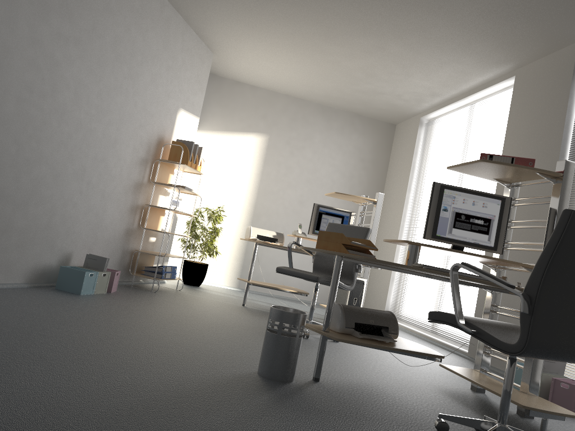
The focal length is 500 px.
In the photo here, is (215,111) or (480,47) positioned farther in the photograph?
(215,111)

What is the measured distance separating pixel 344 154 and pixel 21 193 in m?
4.93

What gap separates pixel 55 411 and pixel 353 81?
18.1ft

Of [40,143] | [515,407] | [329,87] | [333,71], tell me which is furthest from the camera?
[329,87]

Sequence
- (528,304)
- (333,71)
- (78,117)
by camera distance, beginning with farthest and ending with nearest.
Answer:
1. (333,71)
2. (78,117)
3. (528,304)

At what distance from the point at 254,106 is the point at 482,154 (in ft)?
15.3

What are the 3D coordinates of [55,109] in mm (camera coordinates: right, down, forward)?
(-1823, -836, 3911)

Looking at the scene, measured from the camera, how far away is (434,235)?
317 centimetres

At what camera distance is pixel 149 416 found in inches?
70.4

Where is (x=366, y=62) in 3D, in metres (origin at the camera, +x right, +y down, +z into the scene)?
(0.91, -1.76, 5.70)

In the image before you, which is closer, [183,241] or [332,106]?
[183,241]

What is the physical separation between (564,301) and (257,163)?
224 inches

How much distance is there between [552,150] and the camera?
4.39 meters

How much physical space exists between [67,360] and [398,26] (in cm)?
406

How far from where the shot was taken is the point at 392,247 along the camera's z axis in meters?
7.08

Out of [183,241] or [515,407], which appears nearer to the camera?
[515,407]

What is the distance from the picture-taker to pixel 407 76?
5.87m

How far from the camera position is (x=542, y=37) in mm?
4427

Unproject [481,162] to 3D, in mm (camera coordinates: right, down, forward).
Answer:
(1203, -329, 3088)

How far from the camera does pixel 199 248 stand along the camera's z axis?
257 inches

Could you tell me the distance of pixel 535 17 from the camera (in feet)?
13.6

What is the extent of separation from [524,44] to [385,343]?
11.0 feet

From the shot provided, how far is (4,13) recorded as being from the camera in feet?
10.9
